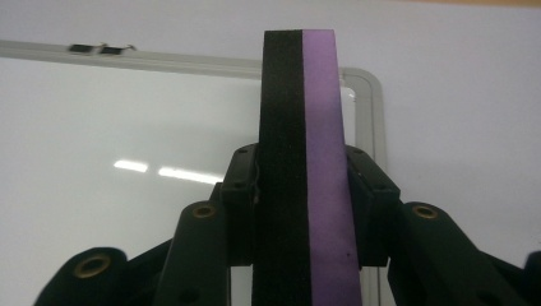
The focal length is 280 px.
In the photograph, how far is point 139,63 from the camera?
206mm

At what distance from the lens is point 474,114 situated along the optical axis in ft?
0.63

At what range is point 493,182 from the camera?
166mm

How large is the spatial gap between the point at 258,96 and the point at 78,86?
0.428 feet

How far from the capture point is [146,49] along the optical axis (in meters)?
0.23

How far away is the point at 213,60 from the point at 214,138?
6.8 centimetres

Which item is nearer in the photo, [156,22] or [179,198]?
[179,198]

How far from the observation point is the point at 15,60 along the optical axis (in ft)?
0.69

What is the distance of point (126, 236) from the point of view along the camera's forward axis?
14.6 cm

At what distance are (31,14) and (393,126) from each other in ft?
1.10

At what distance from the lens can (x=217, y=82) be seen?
19.6 cm

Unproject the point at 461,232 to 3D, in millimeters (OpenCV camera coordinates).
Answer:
(44, 18, 63)

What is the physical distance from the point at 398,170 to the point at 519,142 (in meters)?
0.09

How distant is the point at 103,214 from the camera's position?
15.2cm

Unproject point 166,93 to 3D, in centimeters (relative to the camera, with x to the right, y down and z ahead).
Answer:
(-7.2, -4.2, 19.2)

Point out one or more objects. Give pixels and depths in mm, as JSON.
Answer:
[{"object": "whiteboard", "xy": [128, 115], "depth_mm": 184}, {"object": "eraser", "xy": [300, 128], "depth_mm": 96}]

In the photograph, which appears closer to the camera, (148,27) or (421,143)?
(421,143)

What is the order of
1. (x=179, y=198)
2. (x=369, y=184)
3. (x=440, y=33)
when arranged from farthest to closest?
(x=440, y=33) > (x=179, y=198) > (x=369, y=184)
